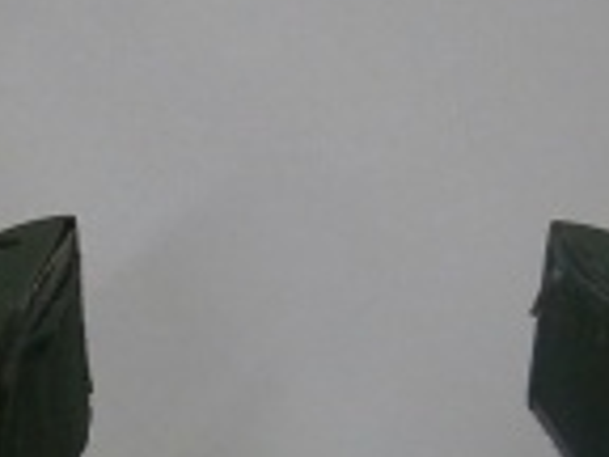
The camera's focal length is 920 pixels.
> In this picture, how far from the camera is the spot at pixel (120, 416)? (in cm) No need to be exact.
17 cm
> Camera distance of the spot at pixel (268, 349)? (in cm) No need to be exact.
19 cm
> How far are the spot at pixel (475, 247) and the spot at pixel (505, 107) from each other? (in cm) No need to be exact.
4 cm
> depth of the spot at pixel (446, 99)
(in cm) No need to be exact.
23 cm
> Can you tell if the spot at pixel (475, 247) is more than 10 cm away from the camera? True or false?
True
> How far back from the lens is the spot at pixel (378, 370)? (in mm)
191 mm
